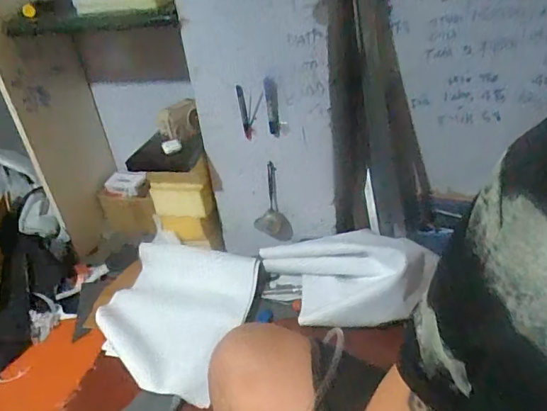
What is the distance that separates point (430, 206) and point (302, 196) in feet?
1.266

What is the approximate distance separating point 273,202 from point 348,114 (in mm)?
325

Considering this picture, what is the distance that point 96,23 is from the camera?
1050mm

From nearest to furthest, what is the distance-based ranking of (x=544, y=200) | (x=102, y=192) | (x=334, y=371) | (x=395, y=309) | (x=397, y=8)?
(x=544, y=200) < (x=334, y=371) < (x=395, y=309) < (x=397, y=8) < (x=102, y=192)

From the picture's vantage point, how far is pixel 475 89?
125.2cm

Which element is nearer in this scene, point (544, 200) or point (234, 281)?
point (544, 200)

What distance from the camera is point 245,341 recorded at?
0.610 metres

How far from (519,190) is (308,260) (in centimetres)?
86.0

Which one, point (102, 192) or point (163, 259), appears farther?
point (102, 192)

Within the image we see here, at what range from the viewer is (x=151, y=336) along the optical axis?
1055 mm

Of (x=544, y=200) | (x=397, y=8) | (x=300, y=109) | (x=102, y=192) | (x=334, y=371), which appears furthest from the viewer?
(x=102, y=192)

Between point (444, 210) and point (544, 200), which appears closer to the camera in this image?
point (544, 200)

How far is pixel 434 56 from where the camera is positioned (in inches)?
49.68

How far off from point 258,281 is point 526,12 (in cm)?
95.9

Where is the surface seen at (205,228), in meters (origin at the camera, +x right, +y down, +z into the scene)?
(-0.185, 0.062, 1.253)

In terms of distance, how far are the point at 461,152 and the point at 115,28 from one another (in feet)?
3.147

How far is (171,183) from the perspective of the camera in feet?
3.828

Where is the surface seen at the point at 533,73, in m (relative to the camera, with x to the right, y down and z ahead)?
(0.685, -0.348, 1.219)

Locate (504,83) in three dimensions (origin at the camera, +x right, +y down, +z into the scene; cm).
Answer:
(61.8, -32.5, 123.8)

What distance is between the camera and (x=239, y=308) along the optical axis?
1.144 meters

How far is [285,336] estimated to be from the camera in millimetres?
621

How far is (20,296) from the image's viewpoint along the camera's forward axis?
115.2 centimetres

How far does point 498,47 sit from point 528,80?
0.123 metres
